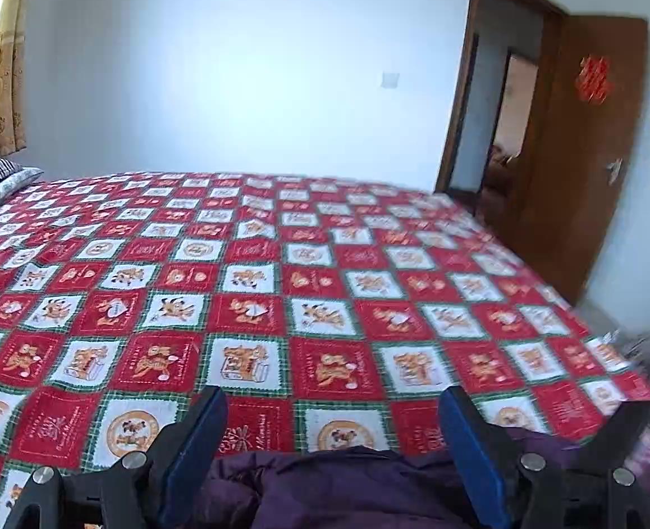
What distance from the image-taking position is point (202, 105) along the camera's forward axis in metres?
1.64

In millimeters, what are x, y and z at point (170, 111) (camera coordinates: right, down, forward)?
(-831, -844, 1613)

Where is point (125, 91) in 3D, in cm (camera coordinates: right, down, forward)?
(-108.0, -97.2, 148.9)

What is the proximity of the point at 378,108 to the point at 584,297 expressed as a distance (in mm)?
1730

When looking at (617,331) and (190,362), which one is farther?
(617,331)

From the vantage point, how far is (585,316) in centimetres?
164.8

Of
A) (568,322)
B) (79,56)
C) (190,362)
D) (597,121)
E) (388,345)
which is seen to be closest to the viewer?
(190,362)

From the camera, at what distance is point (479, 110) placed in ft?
11.29

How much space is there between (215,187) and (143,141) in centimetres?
112.0

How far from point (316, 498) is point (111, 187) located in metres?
1.01

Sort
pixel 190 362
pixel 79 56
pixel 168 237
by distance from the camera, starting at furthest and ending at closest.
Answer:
pixel 79 56, pixel 168 237, pixel 190 362

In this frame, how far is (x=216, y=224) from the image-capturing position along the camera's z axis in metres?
0.67

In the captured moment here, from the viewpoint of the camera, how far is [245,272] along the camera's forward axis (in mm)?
511

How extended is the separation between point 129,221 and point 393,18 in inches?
70.53

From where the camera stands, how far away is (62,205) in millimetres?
729

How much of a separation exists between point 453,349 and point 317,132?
5.505 feet

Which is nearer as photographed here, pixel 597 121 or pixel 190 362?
pixel 190 362

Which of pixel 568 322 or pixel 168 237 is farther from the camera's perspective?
pixel 168 237

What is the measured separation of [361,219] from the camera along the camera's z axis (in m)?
0.79

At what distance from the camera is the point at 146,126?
1614 mm

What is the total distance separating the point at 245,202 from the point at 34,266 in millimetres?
492

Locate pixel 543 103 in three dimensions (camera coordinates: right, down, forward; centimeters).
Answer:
(155.7, -120.8, 194.2)

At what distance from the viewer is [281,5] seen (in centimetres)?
146.1
